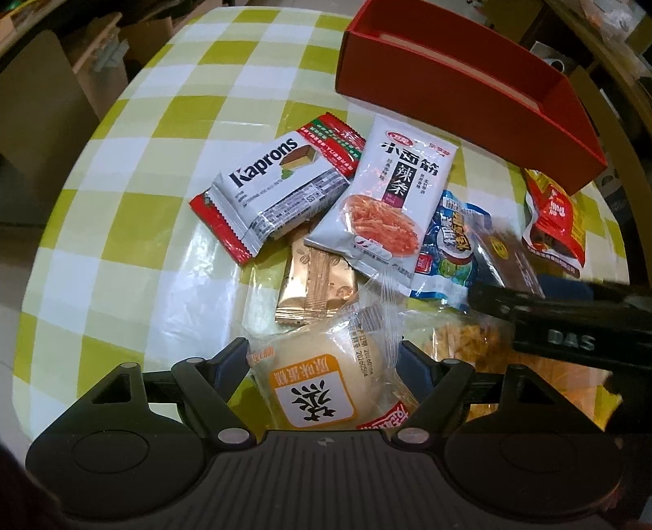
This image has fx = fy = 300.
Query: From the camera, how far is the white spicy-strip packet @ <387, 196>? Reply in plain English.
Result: The distance between the camera and the white spicy-strip packet @ <387, 196> comes out to 18.8 cm.
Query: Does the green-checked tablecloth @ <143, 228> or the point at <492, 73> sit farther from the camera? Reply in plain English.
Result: Between the green-checked tablecloth @ <143, 228> and the point at <492, 73>, the one lying at greater depth is the point at <492, 73>.
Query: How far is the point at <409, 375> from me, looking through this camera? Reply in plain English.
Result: The estimated depth of the point at <409, 375> from the camera is 11.8 cm.
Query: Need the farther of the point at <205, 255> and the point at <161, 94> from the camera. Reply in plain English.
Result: From the camera's viewpoint, the farther of the point at <205, 255> and the point at <161, 94> is the point at <161, 94>.
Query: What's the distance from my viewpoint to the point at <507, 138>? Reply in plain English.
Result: The distance between the camera and the point at <507, 138> comes out to 22.8 cm.
